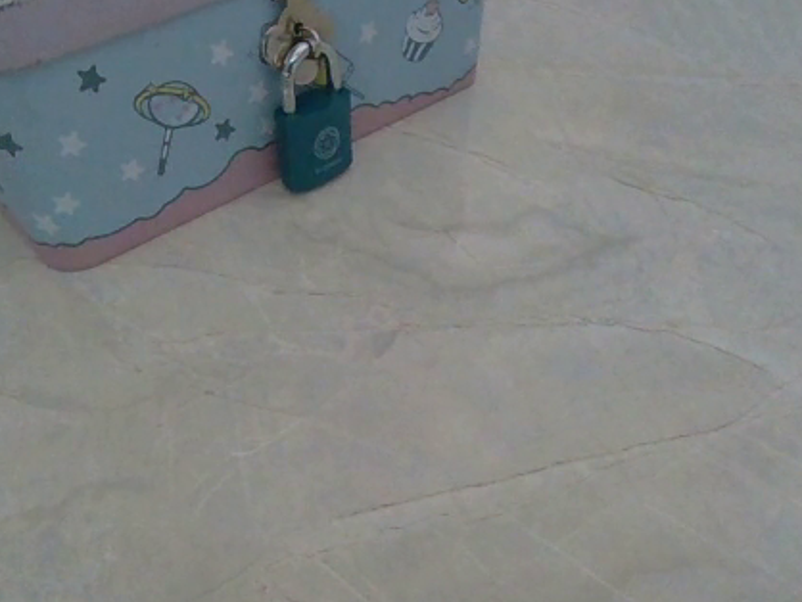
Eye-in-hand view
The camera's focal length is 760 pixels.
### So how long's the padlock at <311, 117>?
I'd put the padlock at <311, 117> at 4.3 cm.

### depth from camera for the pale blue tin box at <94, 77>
Looks like 17.6 cm.

